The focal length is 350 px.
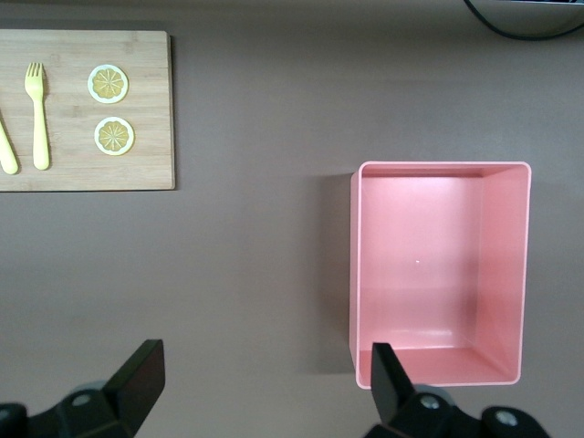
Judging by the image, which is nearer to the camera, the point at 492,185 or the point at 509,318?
the point at 509,318

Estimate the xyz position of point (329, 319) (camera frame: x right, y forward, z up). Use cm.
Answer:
(6.0, 59.6, -16.8)

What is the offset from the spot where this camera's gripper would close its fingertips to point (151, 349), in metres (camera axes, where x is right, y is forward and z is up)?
(-0.045, -0.027, 0.009)

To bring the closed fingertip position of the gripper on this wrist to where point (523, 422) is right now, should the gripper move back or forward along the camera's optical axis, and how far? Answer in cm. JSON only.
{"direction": "back", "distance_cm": 7.1}

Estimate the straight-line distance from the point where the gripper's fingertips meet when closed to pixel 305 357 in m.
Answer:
0.470

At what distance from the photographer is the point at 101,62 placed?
21.28 inches

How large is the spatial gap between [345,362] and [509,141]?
1.524 feet

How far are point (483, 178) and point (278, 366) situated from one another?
0.468 metres

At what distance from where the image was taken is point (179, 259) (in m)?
0.579

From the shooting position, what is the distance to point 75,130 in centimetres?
54.8

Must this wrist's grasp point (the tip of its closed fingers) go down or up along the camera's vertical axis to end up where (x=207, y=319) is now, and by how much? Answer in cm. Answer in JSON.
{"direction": "down", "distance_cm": 10.6}

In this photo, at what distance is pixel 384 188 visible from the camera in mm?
583

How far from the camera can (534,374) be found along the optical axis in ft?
2.030

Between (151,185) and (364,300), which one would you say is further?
(364,300)

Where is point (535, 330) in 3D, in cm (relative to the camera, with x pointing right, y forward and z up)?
(42.2, 61.3, -19.4)

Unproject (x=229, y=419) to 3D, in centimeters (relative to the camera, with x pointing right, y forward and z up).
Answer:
(-11.1, 60.2, -34.2)

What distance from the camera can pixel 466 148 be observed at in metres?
0.584

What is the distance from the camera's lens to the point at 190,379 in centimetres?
59.4

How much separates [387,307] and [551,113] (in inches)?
16.75

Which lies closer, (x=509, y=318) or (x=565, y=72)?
(x=509, y=318)

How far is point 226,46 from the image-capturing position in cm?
55.7

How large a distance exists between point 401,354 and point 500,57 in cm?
51.9

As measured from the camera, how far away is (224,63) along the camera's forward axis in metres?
0.558

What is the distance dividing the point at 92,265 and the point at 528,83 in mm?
779

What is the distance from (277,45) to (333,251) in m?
0.344
